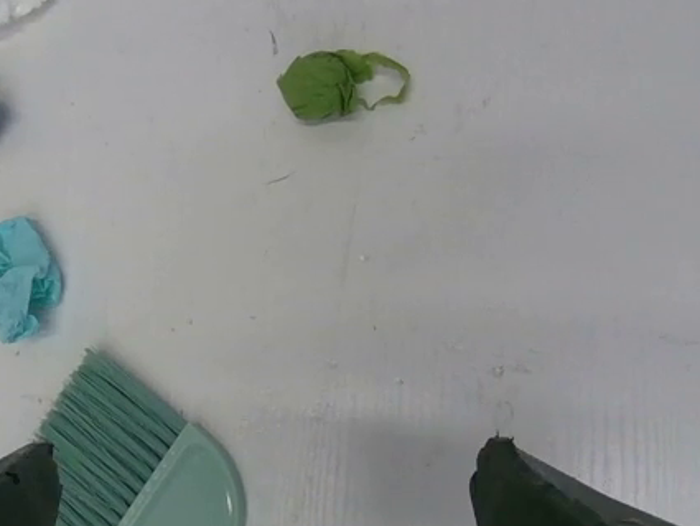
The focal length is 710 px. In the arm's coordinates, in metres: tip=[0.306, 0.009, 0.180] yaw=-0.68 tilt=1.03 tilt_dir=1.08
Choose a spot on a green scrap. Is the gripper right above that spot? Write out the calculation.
Green scrap: at (320, 78)
Going straight down, the gripper lands at: (377, 448)
Gap right in the image ≈ -0.020 m
Gap up in the image ≈ 0.166 m
Image right, in the arm's axes = (cos(yaw), sin(yaw)) = (cos(-0.68), sin(-0.68)) = (0.778, -0.629)
Image up, in the arm's axes = (-sin(yaw), cos(yaw)) = (0.629, 0.778)
Move = gap right × image right + gap up × image up = -0.020 × (0.778, -0.629) + 0.166 × (0.629, 0.778) = (0.089, 0.142) m
Target = tip + move = (0.306, 0.009) + (0.089, 0.142) = (0.395, 0.151) m
Length of the move = √(0.089² + 0.142²) = 0.168 m
Lined up (within 0.02 m)? 0.168 ≥ 0.02, so no
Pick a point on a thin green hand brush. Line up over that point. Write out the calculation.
Thin green hand brush: at (150, 518)
Going straight down, the gripper lands at: (377, 448)
Gap right in the image ≈ -0.108 m
Gap up in the image ≈ -0.033 m
Image right, in the arm's axes = (cos(yaw), sin(yaw)) = (cos(-0.68), sin(-0.68)) = (0.778, -0.629)
Image up, in the arm's axes = (-sin(yaw), cos(yaw)) = (0.629, 0.778)
Move = gap right × image right + gap up × image up = -0.108 × (0.778, -0.629) + (-0.033) × (0.629, 0.778) = (-0.105, 0.042) m
Target = tip + move = (0.306, 0.009) + (-0.105, 0.042) = (0.201, 0.051) m
Length of the move = √((-0.105)² + 0.042²) = 0.113 m
Already lined up (within 0.02 m)? 0.113 ≥ 0.02, so no
